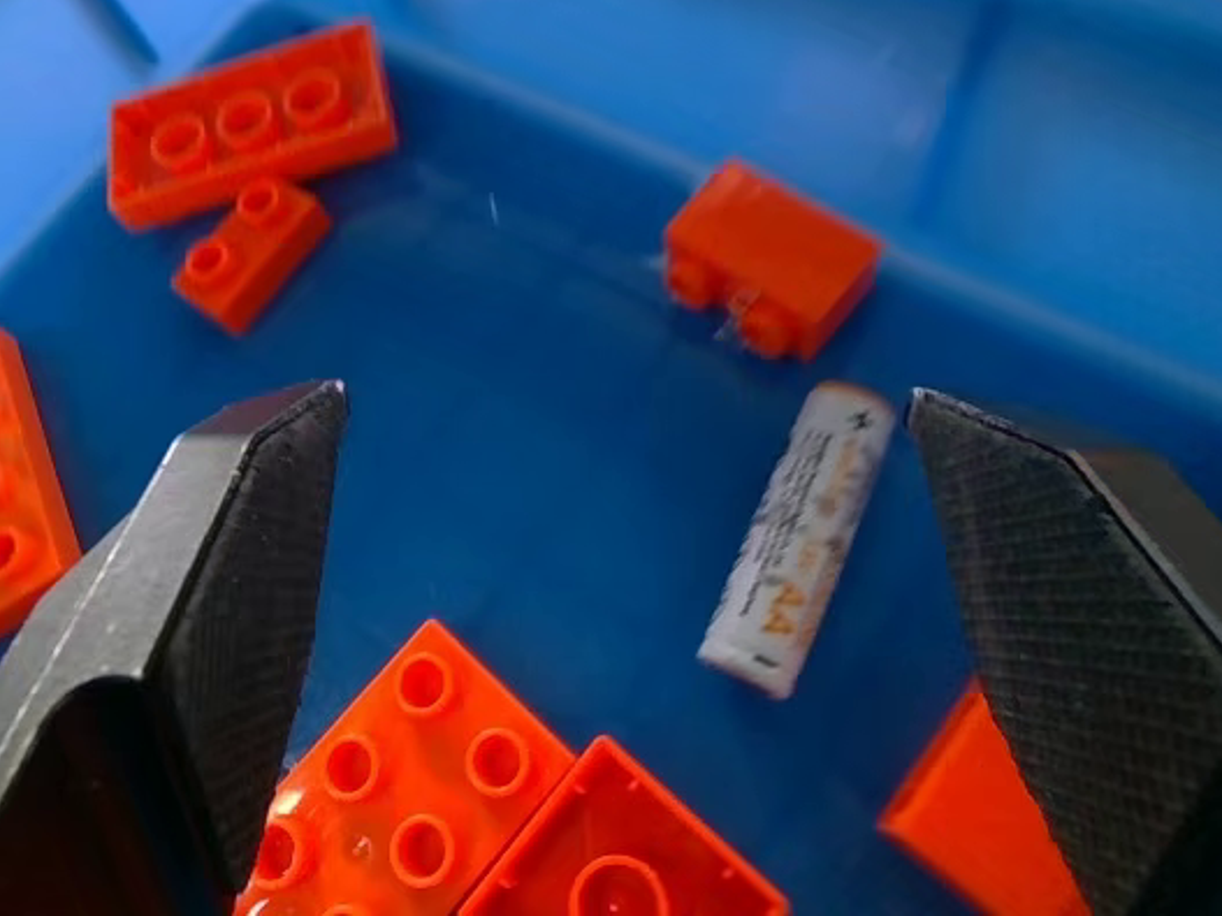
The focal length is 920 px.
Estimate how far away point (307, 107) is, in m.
0.197
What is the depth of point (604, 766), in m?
0.125
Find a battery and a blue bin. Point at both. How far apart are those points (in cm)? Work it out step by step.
Battery: at (791, 557), depth ≈ 13.4 cm
Blue bin: at (611, 12), depth ≈ 15.3 cm
Offset across the image ≈ 9.1 cm
Depth offset = 15.3 − 13.4 = 1.9 cm
Distance = √(offset across the image² + depth offset²) = √(9.1² + 1.9²) = 9.3 cm
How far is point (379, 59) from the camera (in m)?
0.200
